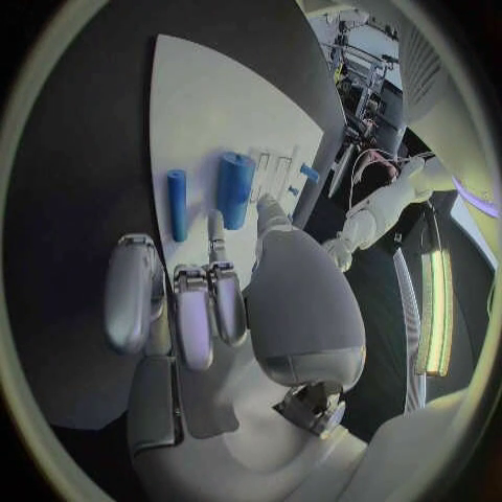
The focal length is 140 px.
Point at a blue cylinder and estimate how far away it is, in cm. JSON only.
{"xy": [235, 173], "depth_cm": 11.1}
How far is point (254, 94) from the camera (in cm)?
10.7
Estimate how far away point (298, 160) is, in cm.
25.4
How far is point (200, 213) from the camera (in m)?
0.140
